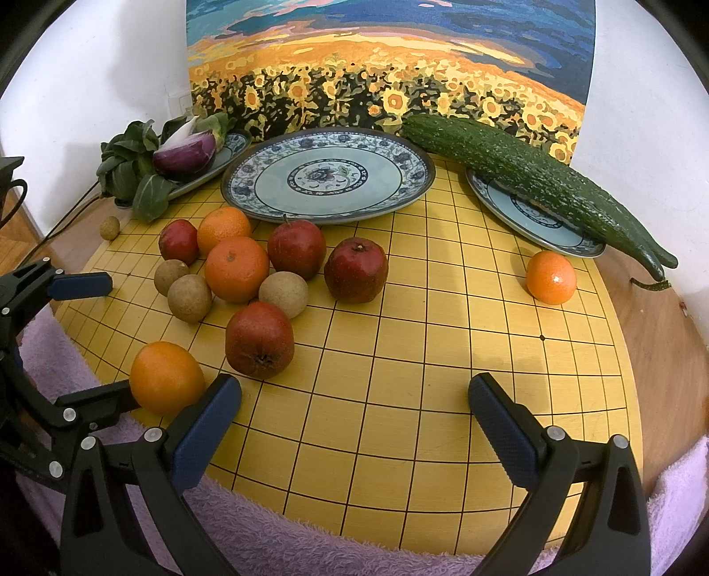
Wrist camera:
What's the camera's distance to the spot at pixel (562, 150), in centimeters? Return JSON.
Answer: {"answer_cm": 21.1}
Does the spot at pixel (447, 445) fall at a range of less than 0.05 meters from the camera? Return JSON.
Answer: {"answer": false}
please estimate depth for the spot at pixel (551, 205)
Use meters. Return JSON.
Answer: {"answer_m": 0.167}
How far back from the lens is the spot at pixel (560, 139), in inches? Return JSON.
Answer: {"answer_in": 8.0}
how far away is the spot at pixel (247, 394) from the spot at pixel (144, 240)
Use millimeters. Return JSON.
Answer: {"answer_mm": 176}
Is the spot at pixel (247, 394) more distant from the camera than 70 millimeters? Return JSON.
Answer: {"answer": true}
